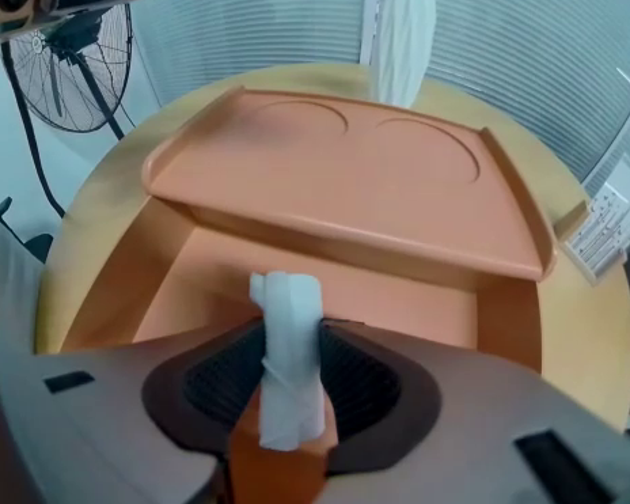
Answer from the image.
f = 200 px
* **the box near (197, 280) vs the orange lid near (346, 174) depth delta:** 0.031 m.
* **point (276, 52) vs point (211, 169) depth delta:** 0.419 m.
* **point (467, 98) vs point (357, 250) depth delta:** 0.291 m.
